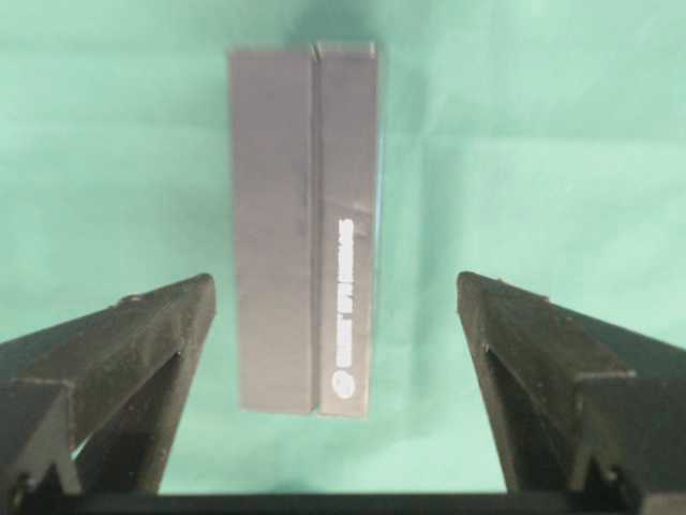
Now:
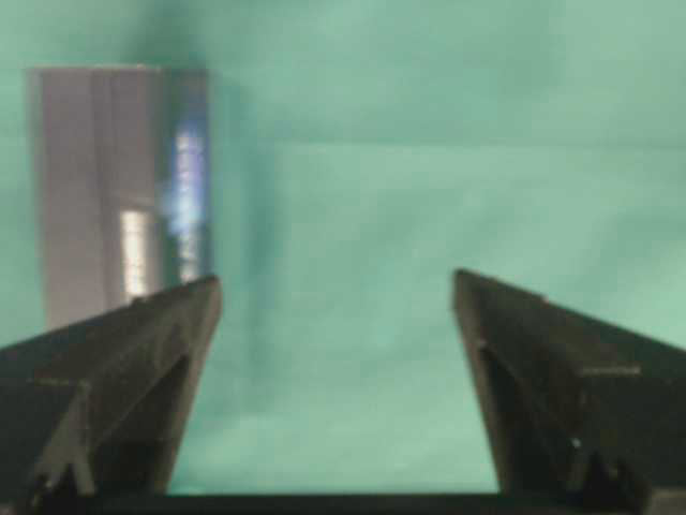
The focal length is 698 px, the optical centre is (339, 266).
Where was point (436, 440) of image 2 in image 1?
hidden
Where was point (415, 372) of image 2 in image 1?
hidden
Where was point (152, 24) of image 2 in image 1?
[322, 3]
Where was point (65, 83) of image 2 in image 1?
[274, 70]
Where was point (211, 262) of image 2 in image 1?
[376, 270]
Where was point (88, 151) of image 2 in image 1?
[297, 150]
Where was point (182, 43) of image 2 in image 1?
[356, 25]
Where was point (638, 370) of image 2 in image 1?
on the gripper
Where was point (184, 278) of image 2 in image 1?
[371, 291]
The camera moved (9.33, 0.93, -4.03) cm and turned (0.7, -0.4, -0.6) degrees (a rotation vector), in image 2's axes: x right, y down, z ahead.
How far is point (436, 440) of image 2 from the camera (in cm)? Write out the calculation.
Same point in image 1: hidden, so can't triangulate
Estimated depth ≈ 40.6 cm
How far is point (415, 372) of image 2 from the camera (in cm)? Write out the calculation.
Same point in image 1: hidden, so can't triangulate
Estimated depth ≈ 39.7 cm
